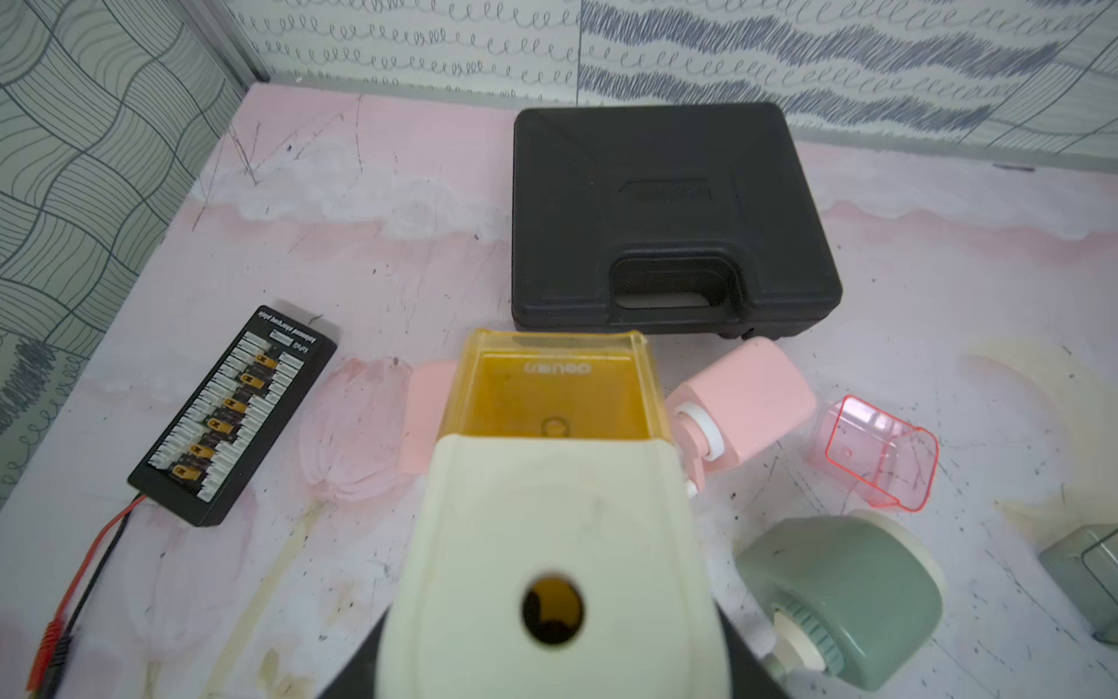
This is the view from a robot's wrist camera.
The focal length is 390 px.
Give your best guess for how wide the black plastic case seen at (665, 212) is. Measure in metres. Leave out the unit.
0.227
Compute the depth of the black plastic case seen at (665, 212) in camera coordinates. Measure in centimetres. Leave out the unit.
29.1
